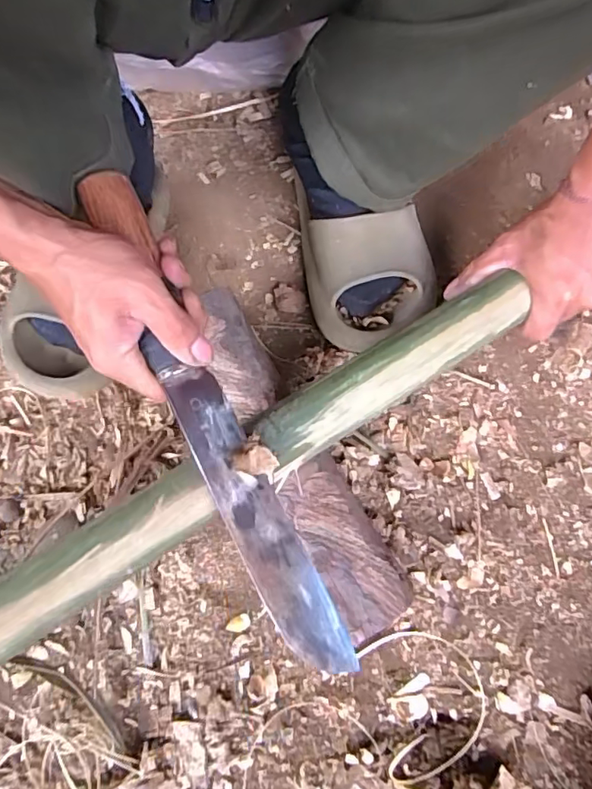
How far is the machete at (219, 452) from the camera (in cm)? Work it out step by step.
Opposite edges: (89, 177), (334, 674)
Real span ≈ 34.5 cm
Span in pixels = √((334 − 89)² + (674 − 177)²) = 554 px
Focal length ≈ 540 px
Distance = focal length × real span ÷ span in pixels = 540 × 34.5 ÷ 554 = 33.6 cm
